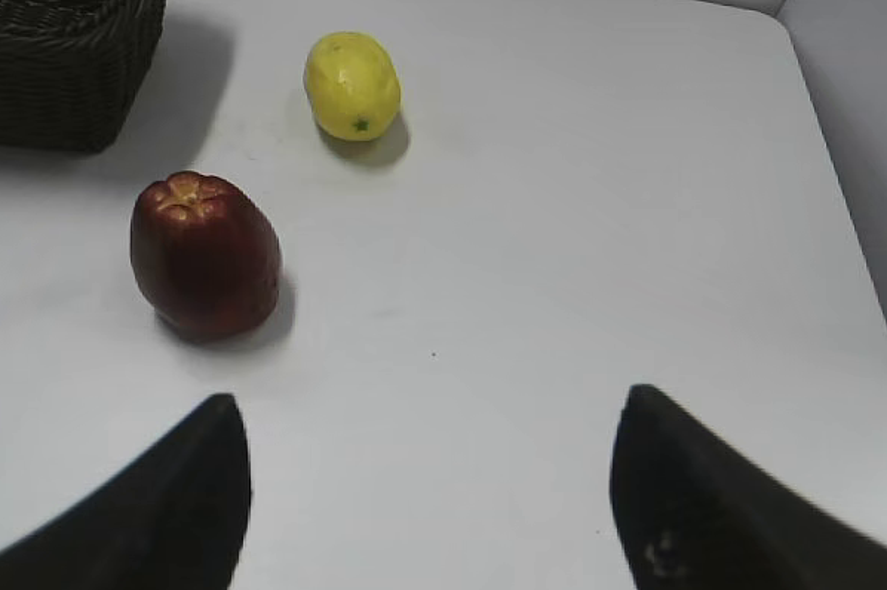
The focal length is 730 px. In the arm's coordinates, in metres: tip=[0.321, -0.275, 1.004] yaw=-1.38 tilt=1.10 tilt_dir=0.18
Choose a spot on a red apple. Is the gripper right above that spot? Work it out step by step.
Red apple: at (205, 257)
Where the gripper would land: below the picture
Offset right in the picture: about -0.100 m
Offset up in the picture: about 0.176 m
Picture right, in the arm's axes = (cos(yaw), sin(yaw)) = (cos(-1.38), sin(-1.38)) = (0.190, -0.982)
Picture up, in the arm's axes = (-sin(yaw), cos(yaw)) = (0.982, 0.190)
Move = offset right * picture right + offset up * picture up = -0.100 * (0.190, -0.982) + 0.176 * (0.982, 0.190) = (0.154, 0.132) m
Goal = tip + move = (0.321, -0.275) + (0.154, 0.132) = (0.475, -0.143) m
Length of the move = sqrt(0.154^2 + 0.132^2) = 0.203 m
Lined up (within 0.02 m)? 0.203 >= 0.02, so no
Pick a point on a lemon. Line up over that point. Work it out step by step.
Lemon: at (353, 83)
Where the gripper would land: below the picture
Offset right in the picture: about -0.040 m
Offset up in the picture: about 0.337 m
Picture right, in the arm's axes = (cos(yaw), sin(yaw)) = (cos(-1.38), sin(-1.38)) = (0.190, -0.982)
Picture up, in the arm's axes = (-sin(yaw), cos(yaw)) = (0.982, 0.190)
Move = offset right * picture right + offset up * picture up = -0.040 * (0.190, -0.982) + 0.337 * (0.982, 0.190) = (0.323, 0.103) m
Goal = tip + move = (0.321, -0.275) + (0.323, 0.103) = (0.644, -0.172) m
Length of the move = sqrt(0.323^2 + 0.103^2) = 0.339 m
Lined up before moving (within 0.02 m)? 0.339 >= 0.02, so no
